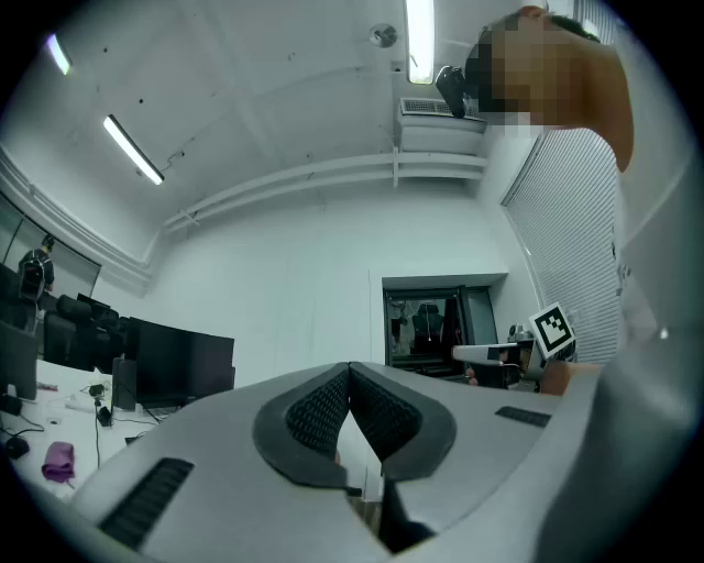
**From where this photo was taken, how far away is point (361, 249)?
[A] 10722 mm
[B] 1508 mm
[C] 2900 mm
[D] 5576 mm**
[B] 1508 mm

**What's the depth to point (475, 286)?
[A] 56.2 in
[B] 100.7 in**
[A] 56.2 in

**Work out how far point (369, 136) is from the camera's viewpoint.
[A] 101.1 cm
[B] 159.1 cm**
[B] 159.1 cm

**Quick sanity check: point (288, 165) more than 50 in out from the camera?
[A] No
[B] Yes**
[B] Yes

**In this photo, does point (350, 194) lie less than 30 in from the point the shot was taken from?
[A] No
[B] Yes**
[A] No

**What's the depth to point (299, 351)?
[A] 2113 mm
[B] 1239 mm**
[B] 1239 mm

